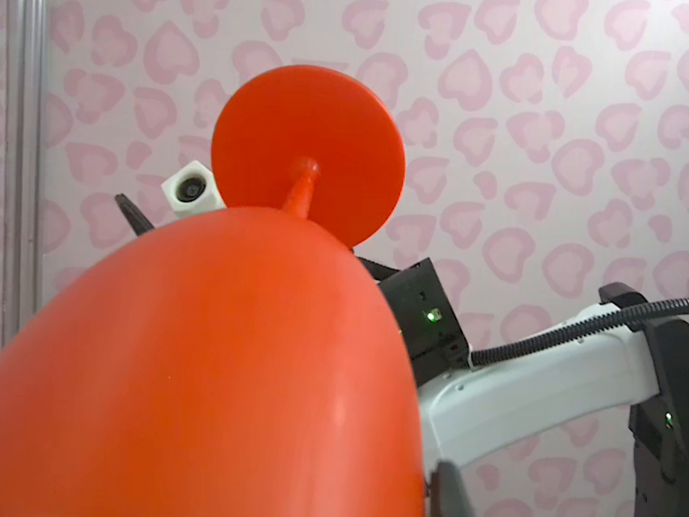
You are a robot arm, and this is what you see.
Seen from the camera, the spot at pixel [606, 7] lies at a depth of 652 mm.
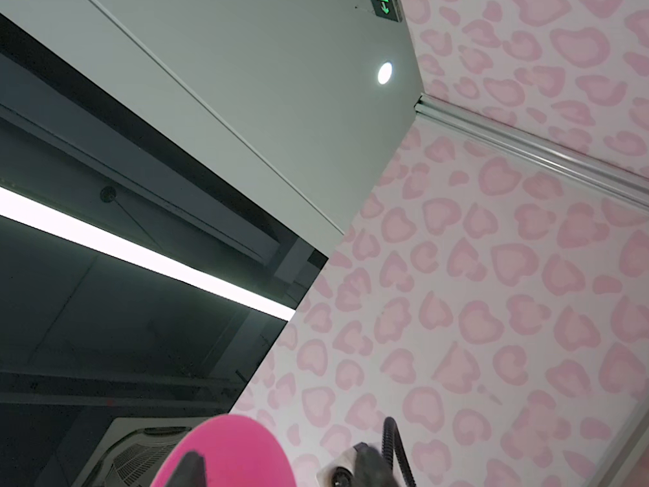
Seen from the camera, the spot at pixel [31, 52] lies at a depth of 1642 mm.
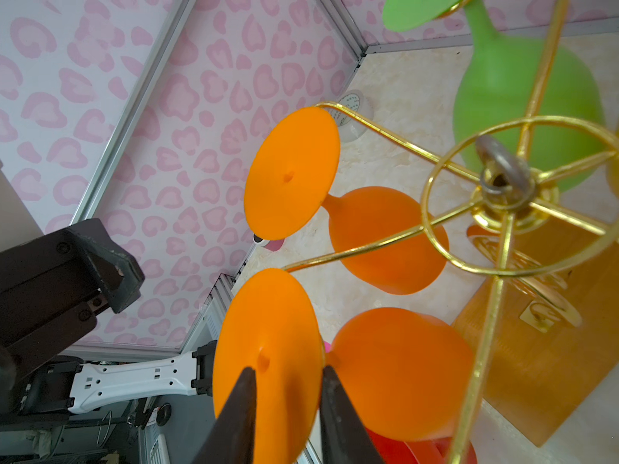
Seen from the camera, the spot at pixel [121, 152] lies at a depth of 506 mm.
